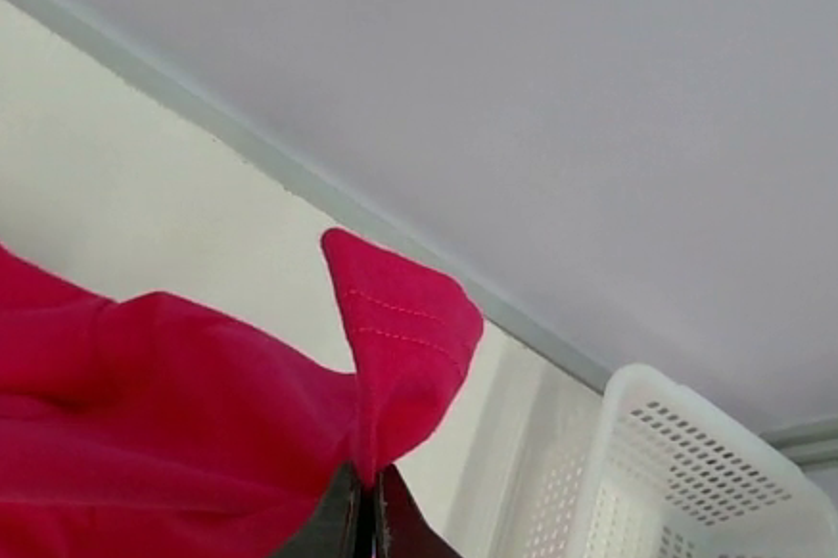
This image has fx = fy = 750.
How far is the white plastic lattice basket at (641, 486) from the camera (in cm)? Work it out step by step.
Physical span ≈ 25.1 cm
Edges: (510, 486), (828, 498)
Apparent span = √((828 - 510)² + (498 - 486)²) = 318 px
Distance = focal length · physical span / apparent span = 750 · 25.1 / 318 = 59.2 cm
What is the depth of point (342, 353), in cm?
52.4
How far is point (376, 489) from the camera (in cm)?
12.4
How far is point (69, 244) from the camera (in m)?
0.45
